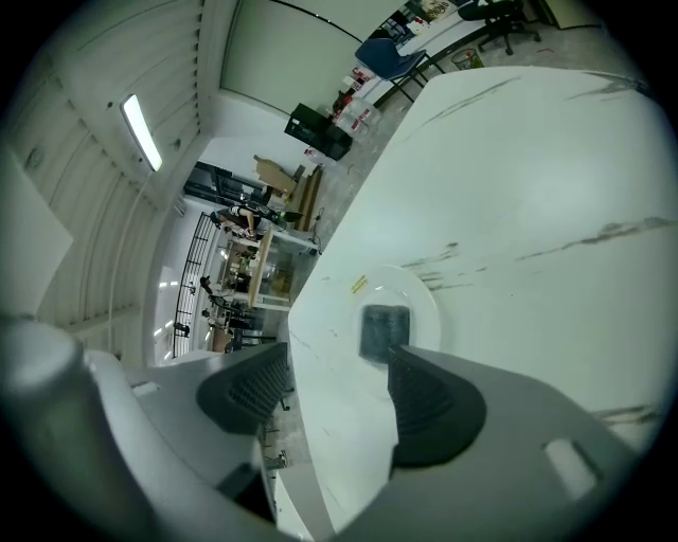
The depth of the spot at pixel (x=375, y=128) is 181.6cm.
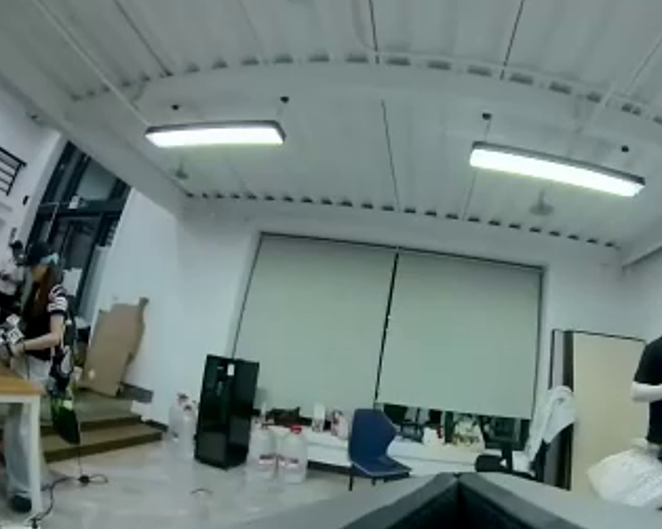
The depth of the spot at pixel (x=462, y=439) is 299.1cm.
